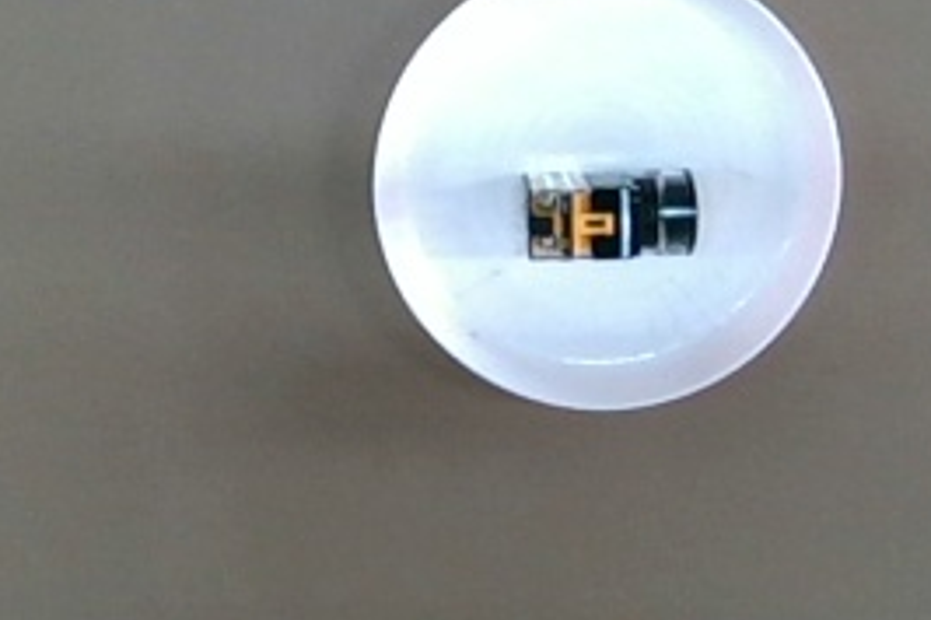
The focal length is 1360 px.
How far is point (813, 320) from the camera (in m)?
0.566
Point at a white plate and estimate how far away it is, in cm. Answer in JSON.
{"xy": [593, 61], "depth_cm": 54.4}
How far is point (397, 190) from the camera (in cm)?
54.9
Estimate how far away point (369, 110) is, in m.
0.553
